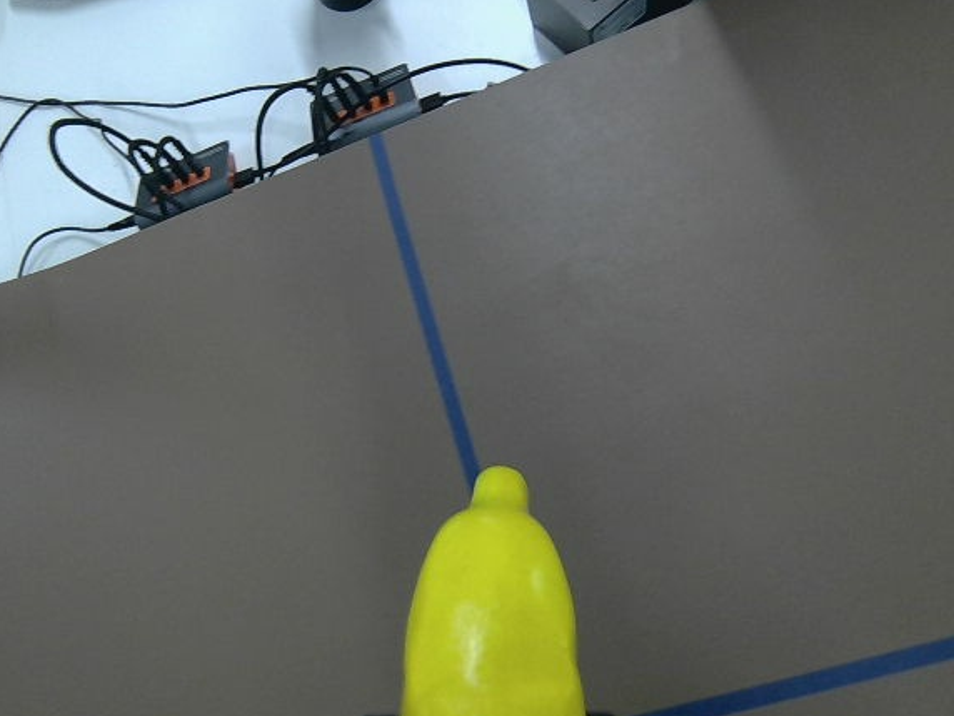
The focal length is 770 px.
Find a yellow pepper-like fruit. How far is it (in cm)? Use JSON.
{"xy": [492, 675], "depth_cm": 14.9}
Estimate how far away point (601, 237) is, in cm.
48.5
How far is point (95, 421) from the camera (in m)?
0.574
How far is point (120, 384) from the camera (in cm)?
57.4
